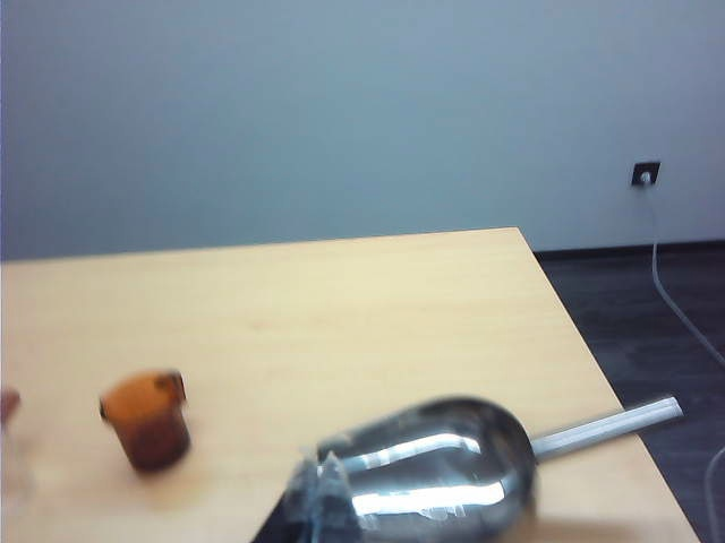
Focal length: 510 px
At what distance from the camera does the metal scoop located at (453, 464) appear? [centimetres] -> 38.0 cm
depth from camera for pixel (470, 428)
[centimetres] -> 38.7 cm
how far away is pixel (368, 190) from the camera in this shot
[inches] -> 74.1 in
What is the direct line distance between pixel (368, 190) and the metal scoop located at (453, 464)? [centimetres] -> 156.6 cm
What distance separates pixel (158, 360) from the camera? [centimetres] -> 54.5 cm
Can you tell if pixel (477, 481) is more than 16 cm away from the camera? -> yes
